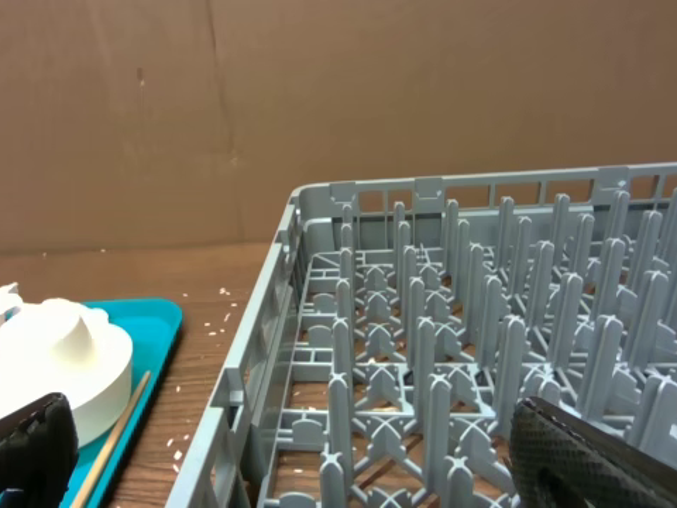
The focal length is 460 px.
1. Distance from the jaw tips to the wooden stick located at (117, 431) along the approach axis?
Approximately 7.2in.
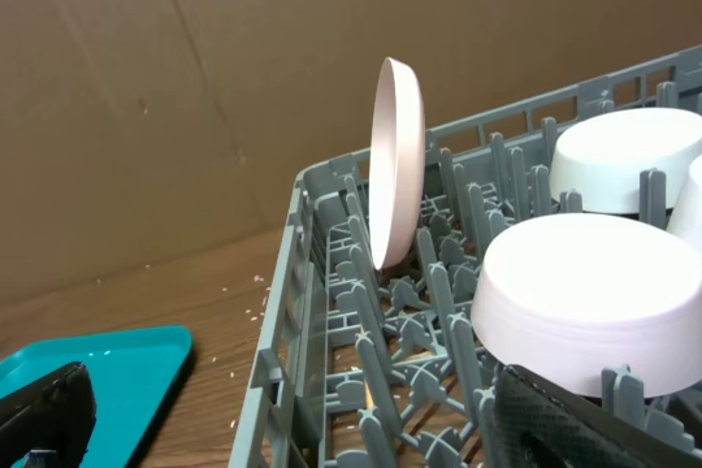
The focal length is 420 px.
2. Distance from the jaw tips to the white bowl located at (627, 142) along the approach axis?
Approximately 10.1in.
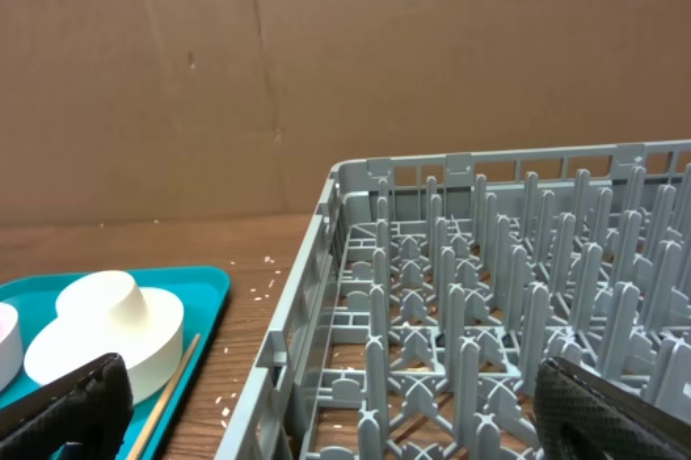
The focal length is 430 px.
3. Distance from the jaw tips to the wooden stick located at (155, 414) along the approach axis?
Approximately 6.3in.
